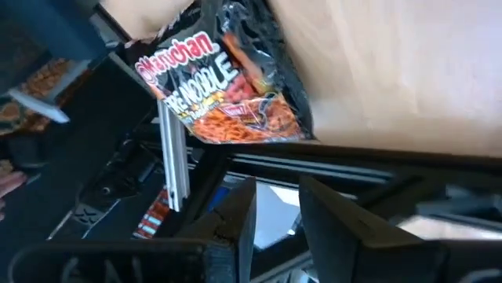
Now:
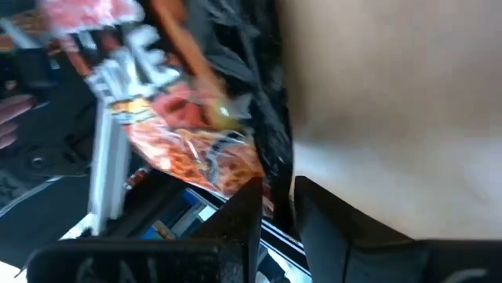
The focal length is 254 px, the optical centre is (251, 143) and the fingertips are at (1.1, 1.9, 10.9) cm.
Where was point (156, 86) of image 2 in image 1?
[228, 80]
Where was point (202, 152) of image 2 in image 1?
[256, 110]
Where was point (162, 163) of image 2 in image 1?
[224, 137]
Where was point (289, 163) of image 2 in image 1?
[305, 104]
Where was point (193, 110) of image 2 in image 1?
[248, 87]
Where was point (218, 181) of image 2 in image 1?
[268, 125]
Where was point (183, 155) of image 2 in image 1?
[239, 124]
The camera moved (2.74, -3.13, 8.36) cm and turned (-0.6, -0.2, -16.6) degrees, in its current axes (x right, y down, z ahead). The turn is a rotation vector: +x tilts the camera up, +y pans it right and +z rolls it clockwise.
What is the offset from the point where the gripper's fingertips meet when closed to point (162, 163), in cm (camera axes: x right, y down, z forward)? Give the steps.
In image 1: (224, 137)
Lens distortion: small
Without the rotation = (224, 137) rotated by (0.6, 0.2, 16.6) degrees = (228, 127)
Shift in x = 228 − 162 = 66 px
Pixels from centre = 228 − 251 = -23 px
Depth = (focal length × move right − pixels from centre × move ahead) ÷ shift = (254 × 2.74 − (-23) × 8.36) ÷ 66 = (695.96 − (-192.28)) ÷ 66 = 888.24 ÷ 66 = 13.5 cm
Right of the camera = (x − centre x) × depth ÷ focal length = (162 − 251) × 13.5 ÷ 254 = -4.7 cm
Down from the camera = (y − centre y) × depth ÷ focal length = (163 − 143) × 13.5 ÷ 254 = 1.1 cm
Offset = (right, down, depth) − fingertips = (-4.7, 1.1, 13.5) − (1.1, 1.9, 10.9) = (-5.8, -0.8, 2.6) cm
Between the fingers? no
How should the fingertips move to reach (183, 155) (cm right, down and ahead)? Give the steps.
In image 1: (239, 124)
Lens distortion: small
Without the rotation = (239, 124) rotated by (0.6, 0.2, 16.6) degrees = (246, 119)
Shift in x = 246 − 183 = 63 px
Pixels from centre = 246 − 251 = -5 px
Depth = (focal length × move right − pixels from centre × move ahead) ÷ shift = (254 × 2.74 − (-5) × 8.36) ÷ 63 = (695.96 − (-41.8)) ÷ 63 = 737.76 ÷ 63 = 11.7 cm
Right of the camera = (x − centre x) × depth ÷ focal length = (183 − 251) × 11.7 ÷ 254 = -3.1 cm
Down from the camera = (y − centre y) × depth ÷ focal length = (155 − 143) × 11.7 ÷ 254 = 0.6 cm
Offset = (right, down, depth) − fingertips = (-3.1, 0.6, 11.7) − (1.1, 1.9, 10.9) = (-4.2, -1.3, 0.8) cm
Between the fingers? maybe
